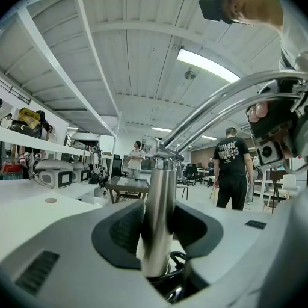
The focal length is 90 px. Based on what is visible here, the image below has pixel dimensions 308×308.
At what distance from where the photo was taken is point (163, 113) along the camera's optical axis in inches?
124.17

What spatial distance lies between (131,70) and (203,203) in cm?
368.8

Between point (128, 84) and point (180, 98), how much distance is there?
1423mm

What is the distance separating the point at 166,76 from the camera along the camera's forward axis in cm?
158.3

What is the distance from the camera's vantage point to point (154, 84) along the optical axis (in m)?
1.845

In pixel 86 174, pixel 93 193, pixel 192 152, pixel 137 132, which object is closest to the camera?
pixel 86 174

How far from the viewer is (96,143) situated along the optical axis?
101.3 centimetres

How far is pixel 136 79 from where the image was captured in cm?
171.3

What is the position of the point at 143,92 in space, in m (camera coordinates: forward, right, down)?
(2.147, -0.283, -1.660)

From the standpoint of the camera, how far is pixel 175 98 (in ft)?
7.410

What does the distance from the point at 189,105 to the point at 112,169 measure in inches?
117.65

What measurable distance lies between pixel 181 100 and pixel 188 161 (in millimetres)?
3798

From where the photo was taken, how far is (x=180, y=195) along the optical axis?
2776 mm

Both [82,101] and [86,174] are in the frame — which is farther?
[86,174]

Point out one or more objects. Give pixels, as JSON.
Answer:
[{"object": "upright lamp post", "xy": [159, 180]}]

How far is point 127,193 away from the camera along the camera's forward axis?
1.627 m

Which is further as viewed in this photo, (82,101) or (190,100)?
(190,100)

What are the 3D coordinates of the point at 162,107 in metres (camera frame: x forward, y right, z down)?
(2.487, 0.240, -1.397)
